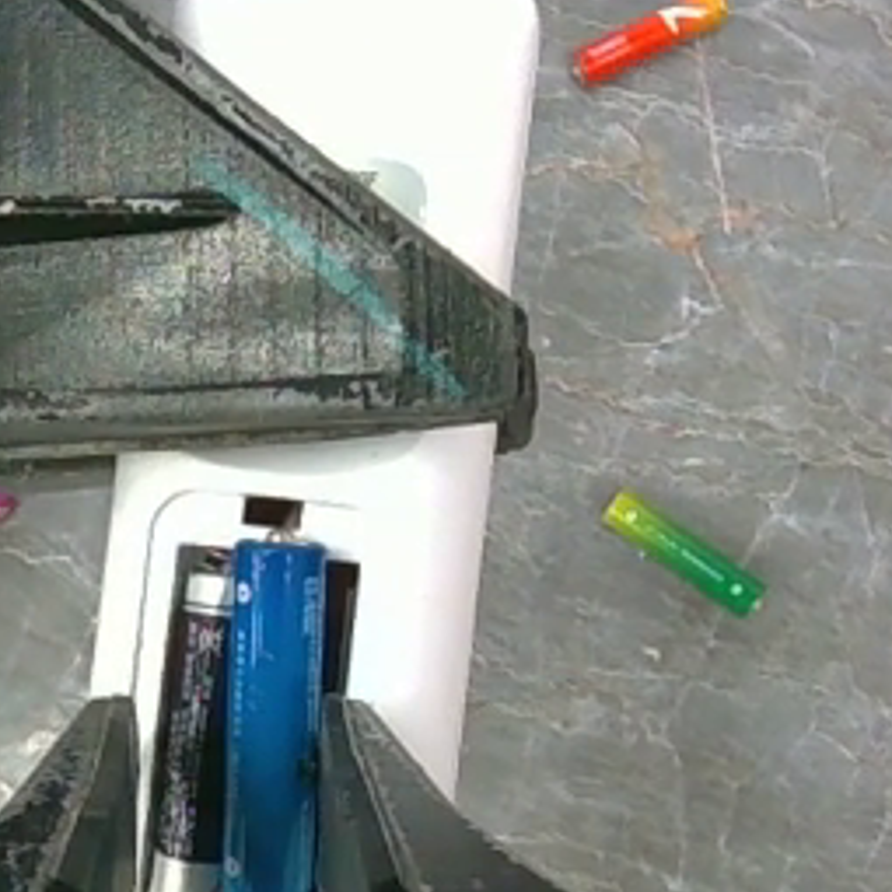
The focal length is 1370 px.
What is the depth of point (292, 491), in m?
0.15
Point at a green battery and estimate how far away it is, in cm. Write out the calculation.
Location: (627, 519)
Endpoints: (614, 505), (758, 604)
Size in pixels = √((758 - 614)² + (604 - 505)²) = 175 px
Real size ≈ 4.2 cm
Distance from the camera = focal length · real size / size in pixels = 1370 · 4.2 / 175 = 32.9 cm
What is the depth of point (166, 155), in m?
0.15
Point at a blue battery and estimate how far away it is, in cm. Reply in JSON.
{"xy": [278, 571], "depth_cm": 15.1}
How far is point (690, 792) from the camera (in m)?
0.33
